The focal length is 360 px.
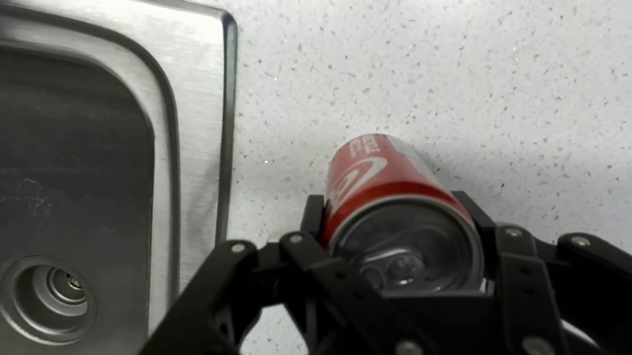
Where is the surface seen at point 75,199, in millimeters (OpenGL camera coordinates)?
(-253, -27, -373)

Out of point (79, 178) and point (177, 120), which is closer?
point (177, 120)

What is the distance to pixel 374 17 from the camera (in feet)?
0.645

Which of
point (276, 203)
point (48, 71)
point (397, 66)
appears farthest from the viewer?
point (48, 71)

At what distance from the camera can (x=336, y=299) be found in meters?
0.085

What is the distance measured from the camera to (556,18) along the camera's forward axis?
19.3cm

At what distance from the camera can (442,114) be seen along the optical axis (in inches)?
8.25

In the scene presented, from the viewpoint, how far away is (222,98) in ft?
0.689

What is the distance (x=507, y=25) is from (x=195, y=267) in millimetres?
240

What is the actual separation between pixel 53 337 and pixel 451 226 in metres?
0.509

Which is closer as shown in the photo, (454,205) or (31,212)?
(454,205)

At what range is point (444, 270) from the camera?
0.136 metres

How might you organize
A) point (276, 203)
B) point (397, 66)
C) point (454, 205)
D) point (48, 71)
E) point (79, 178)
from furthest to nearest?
point (79, 178) > point (48, 71) > point (276, 203) > point (397, 66) > point (454, 205)

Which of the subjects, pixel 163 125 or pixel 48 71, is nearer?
pixel 163 125

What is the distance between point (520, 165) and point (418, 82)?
8.1 cm

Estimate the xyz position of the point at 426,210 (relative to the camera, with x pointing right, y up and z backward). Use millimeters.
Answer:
(39, -13, -130)

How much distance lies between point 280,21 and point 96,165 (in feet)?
0.884

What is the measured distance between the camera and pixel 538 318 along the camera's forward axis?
76 millimetres

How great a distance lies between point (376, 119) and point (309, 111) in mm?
40

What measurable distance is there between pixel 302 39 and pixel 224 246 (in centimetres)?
13.1

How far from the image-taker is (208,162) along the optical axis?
22.1 centimetres

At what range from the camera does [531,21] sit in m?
0.194

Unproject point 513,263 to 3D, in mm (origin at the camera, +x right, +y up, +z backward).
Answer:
(52, -24, -97)
